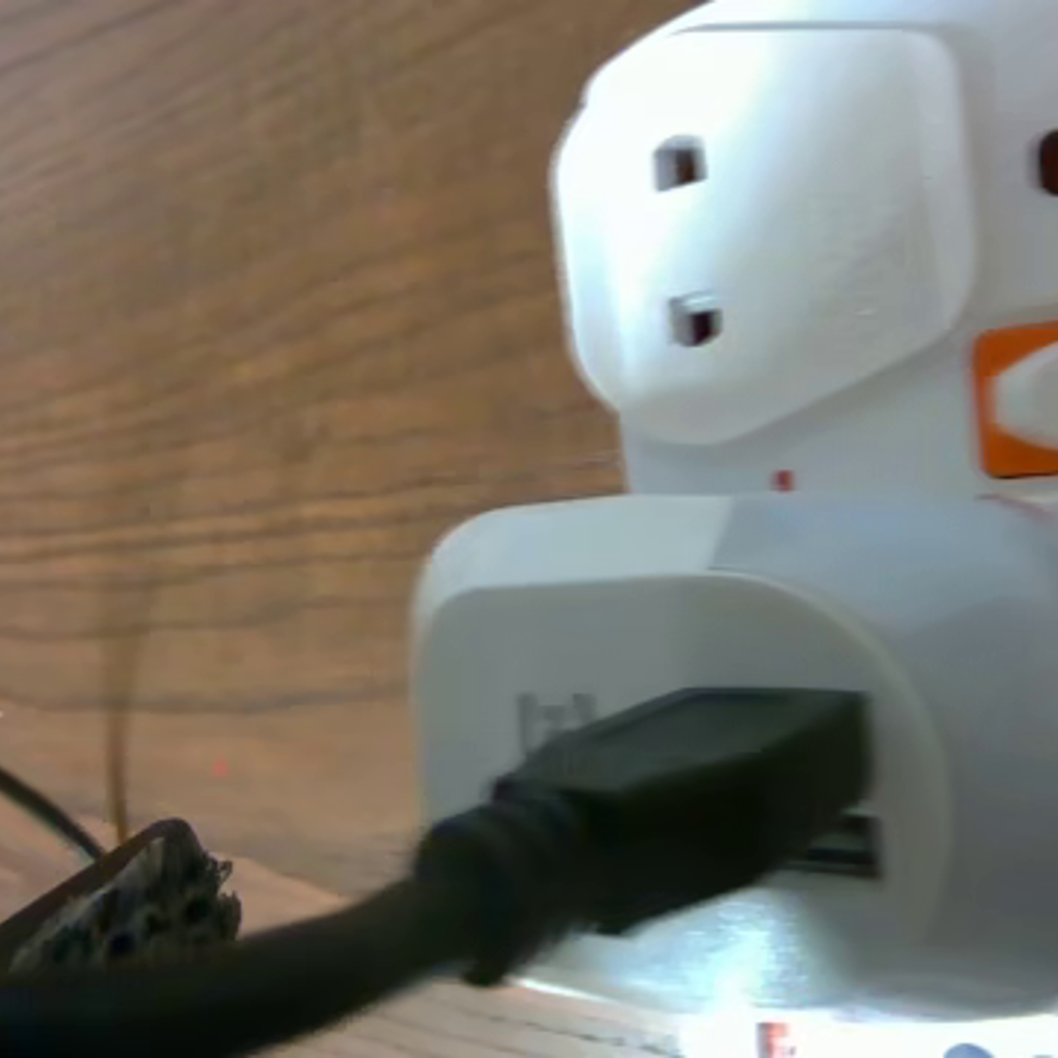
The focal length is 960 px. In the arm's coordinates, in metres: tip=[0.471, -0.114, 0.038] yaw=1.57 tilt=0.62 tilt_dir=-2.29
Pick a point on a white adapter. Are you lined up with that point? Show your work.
White adapter: pixel (891, 277)
Where the gripper would land, going straight down: (609, 874)
Error right in the image: about 0.023 m
Error up in the image: about 0.061 m
Image right, in the arm's axes = (cos(yaw), sin(yaw)) = (cos(1.57), sin(1.57)) = (0.001, 1.000)
Image up, in the arm's axes = (-sin(yaw), cos(yaw)) = (-1.000, 0.001)
Move = error right * image right + error up * image up = 0.023 * (0.001, 1.000) + 0.061 * (-1.000, 0.001) = (-0.061, 0.023) m
Target = tip + move = (0.471, -0.114) + (-0.061, 0.023) = (0.410, -0.091) m
Length of the move = sqrt((-0.061)^2 + 0.023^2) = 0.065 m
Lined up (within 0.02 m)? 0.065 >= 0.02, so no
